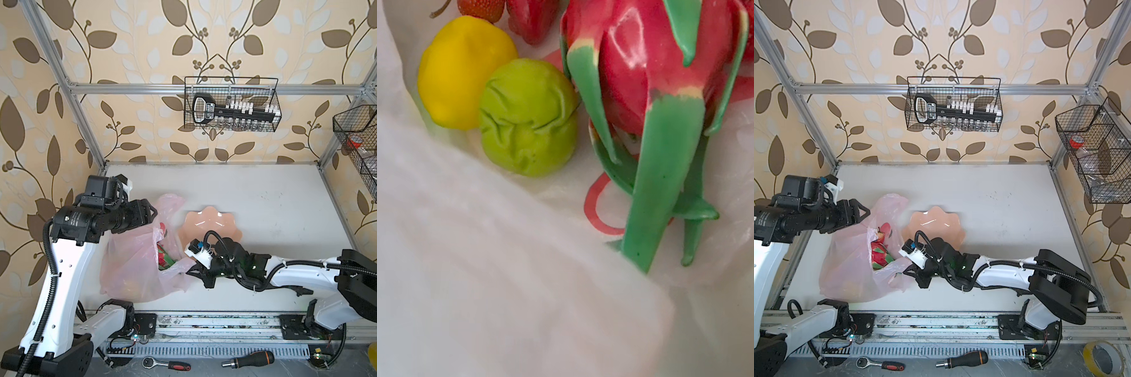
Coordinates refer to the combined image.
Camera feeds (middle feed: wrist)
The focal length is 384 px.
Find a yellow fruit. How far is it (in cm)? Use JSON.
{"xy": [464, 70], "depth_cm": 24.7}
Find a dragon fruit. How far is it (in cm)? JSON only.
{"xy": [643, 32], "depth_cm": 17.4}
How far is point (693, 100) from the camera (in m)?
0.172
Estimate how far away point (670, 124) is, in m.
0.172
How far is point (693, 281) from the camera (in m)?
0.196
